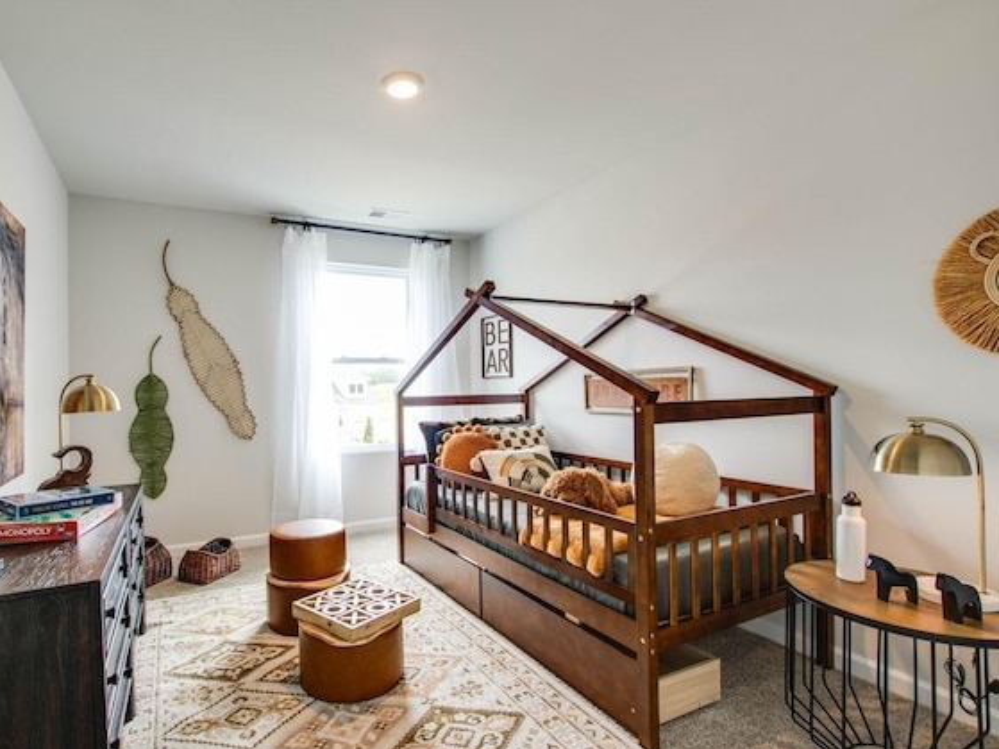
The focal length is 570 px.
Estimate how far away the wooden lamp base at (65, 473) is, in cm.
235.0
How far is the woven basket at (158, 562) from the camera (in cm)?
348.8
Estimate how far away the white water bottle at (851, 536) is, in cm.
184.8
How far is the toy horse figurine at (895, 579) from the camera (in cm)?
168.6
